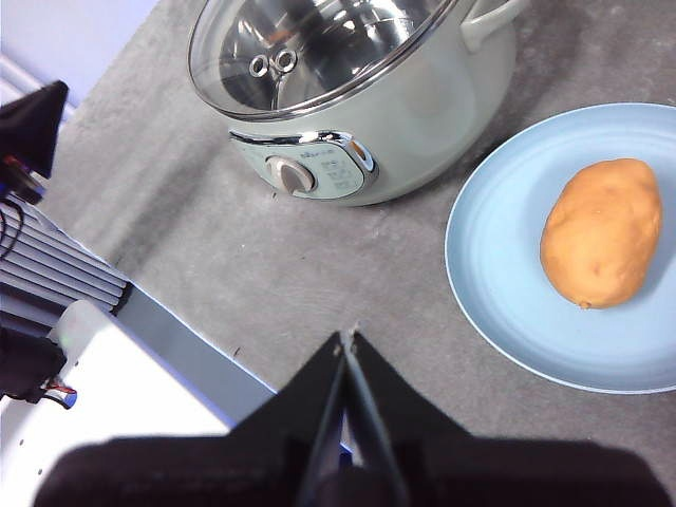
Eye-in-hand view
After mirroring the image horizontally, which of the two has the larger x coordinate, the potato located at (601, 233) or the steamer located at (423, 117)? The steamer
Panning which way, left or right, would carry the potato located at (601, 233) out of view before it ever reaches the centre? Left
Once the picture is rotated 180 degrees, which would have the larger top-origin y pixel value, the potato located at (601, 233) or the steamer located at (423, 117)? The steamer
